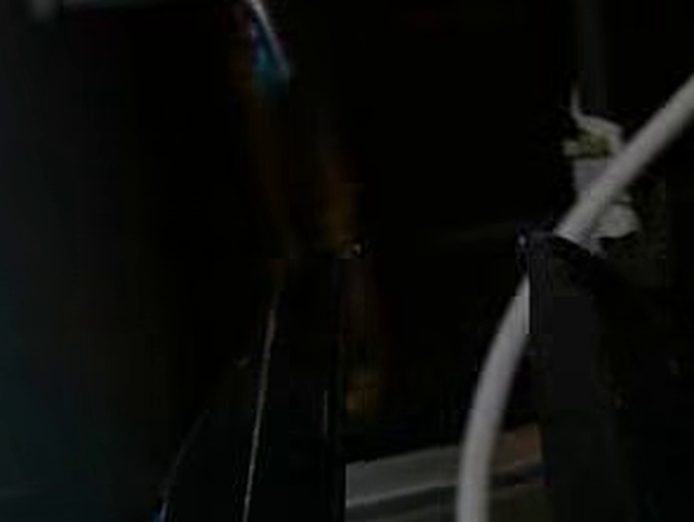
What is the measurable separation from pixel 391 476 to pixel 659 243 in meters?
0.170

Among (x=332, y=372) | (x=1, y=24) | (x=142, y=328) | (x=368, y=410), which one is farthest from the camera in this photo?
(x=368, y=410)

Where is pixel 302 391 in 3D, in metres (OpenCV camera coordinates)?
(-0.004, 0.011, 0.084)

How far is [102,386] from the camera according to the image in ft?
1.365

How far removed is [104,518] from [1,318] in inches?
4.05

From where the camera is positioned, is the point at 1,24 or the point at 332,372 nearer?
the point at 332,372

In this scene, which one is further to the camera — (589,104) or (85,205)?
(589,104)

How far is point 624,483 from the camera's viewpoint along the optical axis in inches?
2.97

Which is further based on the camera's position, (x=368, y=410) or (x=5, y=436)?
(x=368, y=410)

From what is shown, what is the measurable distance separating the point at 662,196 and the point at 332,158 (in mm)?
157

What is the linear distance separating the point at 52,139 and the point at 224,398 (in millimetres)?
319

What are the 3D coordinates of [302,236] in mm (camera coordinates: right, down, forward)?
(-21, -13, 469)

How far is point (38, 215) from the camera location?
38.3 cm

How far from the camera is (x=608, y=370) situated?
0.085m

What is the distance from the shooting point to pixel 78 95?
381 mm

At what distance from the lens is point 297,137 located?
1.479ft

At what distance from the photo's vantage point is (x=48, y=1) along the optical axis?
0.360 metres

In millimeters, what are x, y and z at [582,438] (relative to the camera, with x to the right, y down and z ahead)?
(21, 15, 85)

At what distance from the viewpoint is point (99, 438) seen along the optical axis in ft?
1.384

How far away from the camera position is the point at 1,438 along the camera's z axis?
413mm

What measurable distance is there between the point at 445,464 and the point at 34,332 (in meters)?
0.203

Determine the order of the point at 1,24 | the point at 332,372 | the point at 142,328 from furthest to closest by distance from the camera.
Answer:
1. the point at 142,328
2. the point at 1,24
3. the point at 332,372
